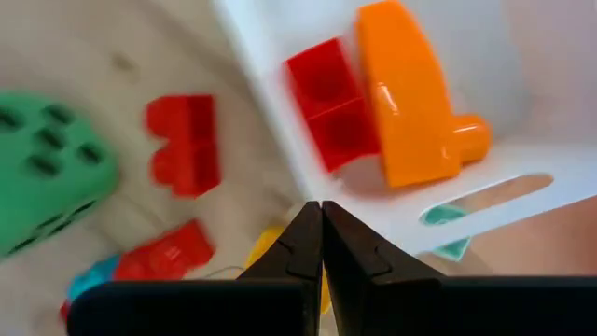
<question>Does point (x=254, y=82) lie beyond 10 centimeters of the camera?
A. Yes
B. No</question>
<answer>A</answer>
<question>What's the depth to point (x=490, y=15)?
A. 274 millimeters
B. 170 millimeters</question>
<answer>B</answer>
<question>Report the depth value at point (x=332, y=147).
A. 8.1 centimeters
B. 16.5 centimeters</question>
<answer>B</answer>
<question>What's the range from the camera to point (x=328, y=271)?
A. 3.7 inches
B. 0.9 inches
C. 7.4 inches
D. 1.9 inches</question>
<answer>A</answer>
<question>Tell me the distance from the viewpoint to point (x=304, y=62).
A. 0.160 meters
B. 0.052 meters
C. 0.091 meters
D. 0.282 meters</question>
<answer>A</answer>
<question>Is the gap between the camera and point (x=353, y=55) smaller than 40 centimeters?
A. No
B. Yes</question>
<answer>B</answer>
